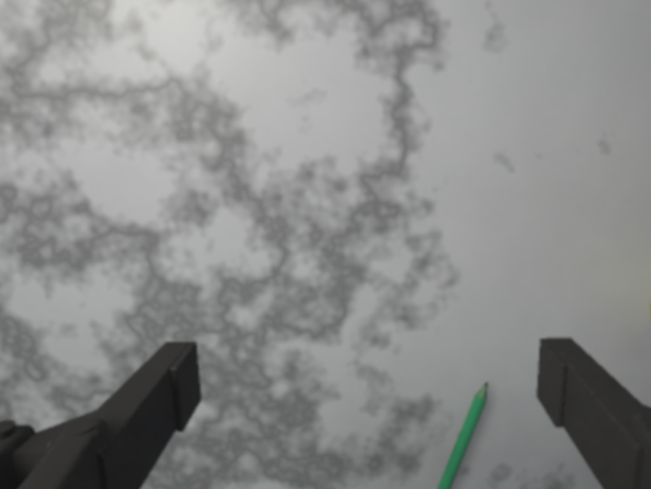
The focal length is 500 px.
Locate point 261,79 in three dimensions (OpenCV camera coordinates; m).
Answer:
(-0.032, -0.085, 0.258)

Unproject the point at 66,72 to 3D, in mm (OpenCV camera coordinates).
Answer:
(-131, -88, 263)

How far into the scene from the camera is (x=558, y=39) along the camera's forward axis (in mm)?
245

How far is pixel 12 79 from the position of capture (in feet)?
0.87

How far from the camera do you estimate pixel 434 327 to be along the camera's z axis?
279 millimetres

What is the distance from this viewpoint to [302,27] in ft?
0.83

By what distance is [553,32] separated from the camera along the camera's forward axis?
24.5 cm

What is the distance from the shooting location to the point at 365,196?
267 millimetres

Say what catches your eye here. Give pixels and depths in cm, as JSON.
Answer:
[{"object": "pen", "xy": [457, 456], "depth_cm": 28.5}]

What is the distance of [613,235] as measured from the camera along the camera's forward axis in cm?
26.3

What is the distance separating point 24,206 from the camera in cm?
27.8
